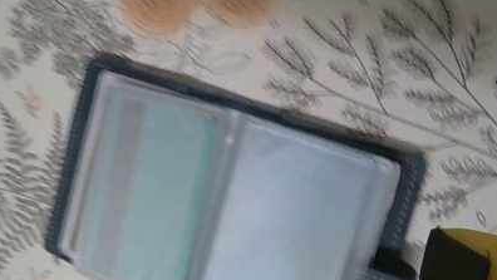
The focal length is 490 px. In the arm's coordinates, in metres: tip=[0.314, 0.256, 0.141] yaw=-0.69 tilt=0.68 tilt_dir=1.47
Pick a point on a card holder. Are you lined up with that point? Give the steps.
Card holder: pixel (240, 216)
Going straight down, the gripper lands at: (299, 184)
Error right in the picture ≈ -0.025 m
Error up in the picture ≈ -0.014 m
Picture right, in the arm's axes = (cos(yaw), sin(yaw)) = (cos(-0.69), sin(-0.69)) = (0.771, -0.637)
Picture up, in the arm's axes = (-sin(yaw), cos(yaw)) = (0.637, 0.771)
Move = error right * picture right + error up * picture up = -0.025 * (0.771, -0.637) + (-0.014) * (0.637, 0.771) = (-0.028, 0.005) m
New position = tip + move = (0.314, 0.256) + (-0.028, 0.005) = (0.286, 0.261) m
Length of the move = sqrt((-0.028)^2 + 0.005^2) = 0.028 m
Lined up (within 0.02 m)? 0.028 >= 0.02, so no
